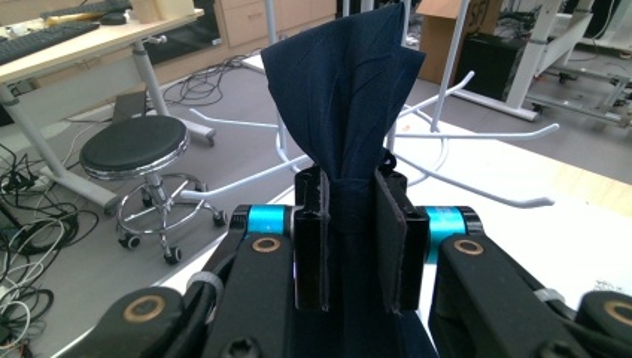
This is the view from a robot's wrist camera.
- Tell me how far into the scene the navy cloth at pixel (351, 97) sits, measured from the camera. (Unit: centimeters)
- 8.6 centimeters
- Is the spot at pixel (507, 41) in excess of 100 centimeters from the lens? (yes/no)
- Yes
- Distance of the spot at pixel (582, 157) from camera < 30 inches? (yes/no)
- No
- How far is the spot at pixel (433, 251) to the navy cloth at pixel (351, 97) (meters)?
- 0.044 meters
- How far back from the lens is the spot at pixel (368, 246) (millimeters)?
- 90 millimeters
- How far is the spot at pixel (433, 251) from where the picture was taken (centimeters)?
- 7.9 centimeters
